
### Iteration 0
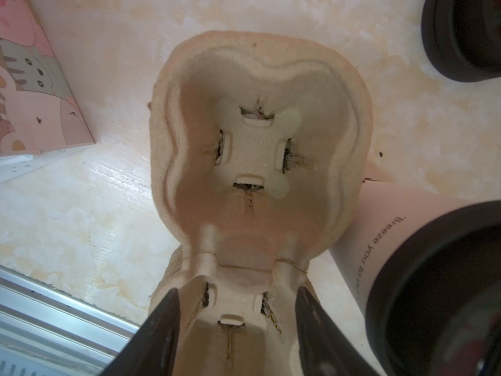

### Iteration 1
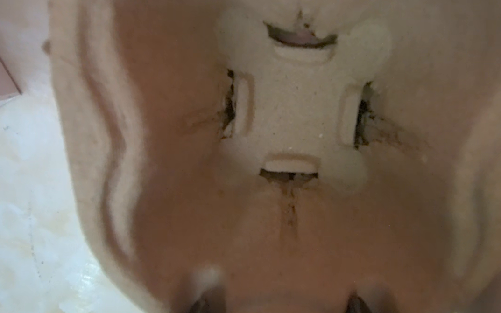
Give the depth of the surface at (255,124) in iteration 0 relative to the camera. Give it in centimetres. 14.1
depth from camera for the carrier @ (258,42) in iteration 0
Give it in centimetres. 9.2
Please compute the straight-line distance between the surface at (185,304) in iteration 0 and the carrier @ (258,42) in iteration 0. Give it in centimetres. 14.0
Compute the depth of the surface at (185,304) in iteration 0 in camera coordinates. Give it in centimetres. 12.9
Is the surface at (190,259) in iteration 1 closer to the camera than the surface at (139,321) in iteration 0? yes
